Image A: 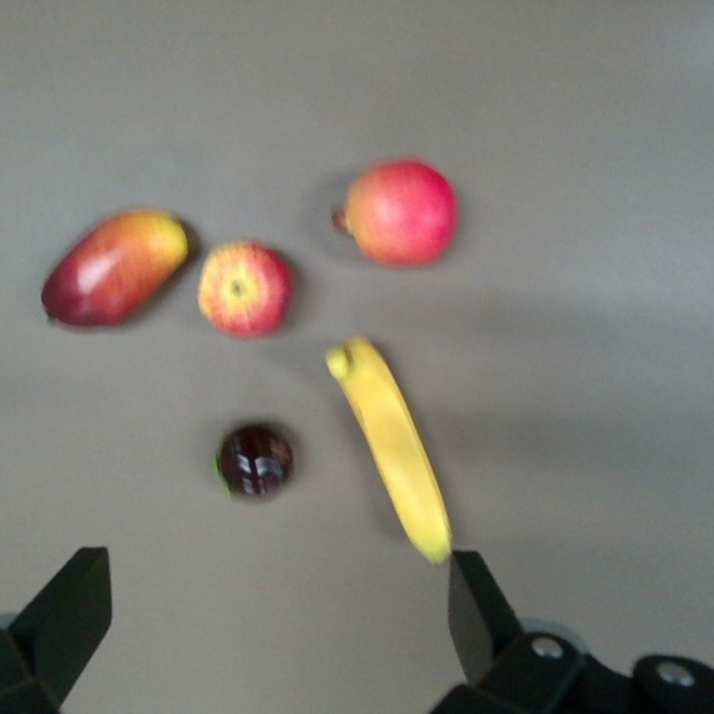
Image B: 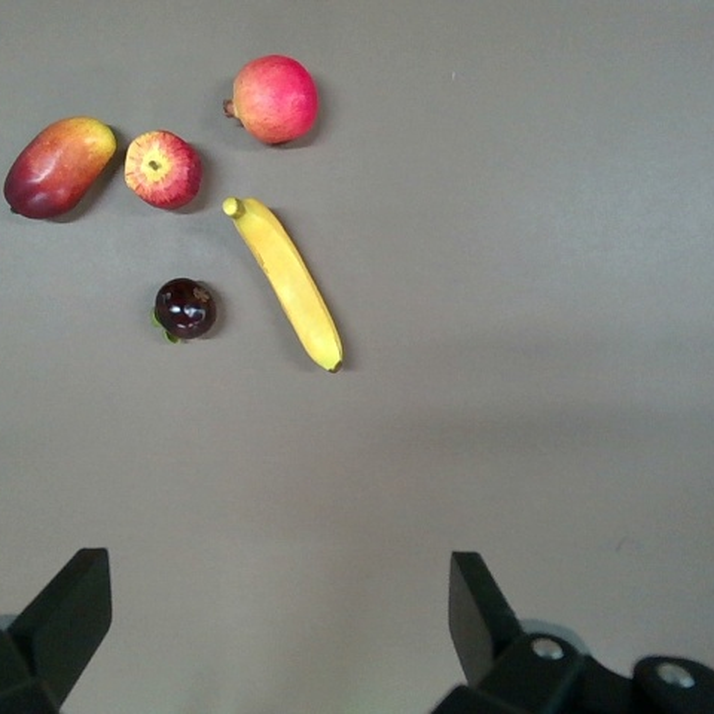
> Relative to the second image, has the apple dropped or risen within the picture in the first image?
Dropped
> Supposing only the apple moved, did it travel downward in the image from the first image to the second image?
No
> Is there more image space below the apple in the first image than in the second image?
No
